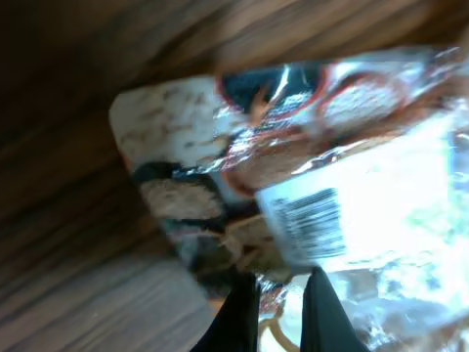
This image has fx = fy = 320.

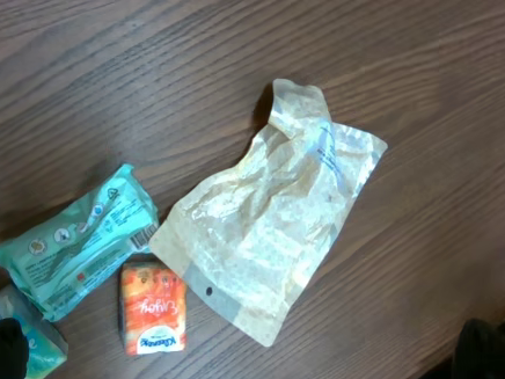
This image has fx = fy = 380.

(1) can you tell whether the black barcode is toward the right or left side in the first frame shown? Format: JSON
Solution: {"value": "right"}
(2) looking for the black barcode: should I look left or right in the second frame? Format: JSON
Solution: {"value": "left"}
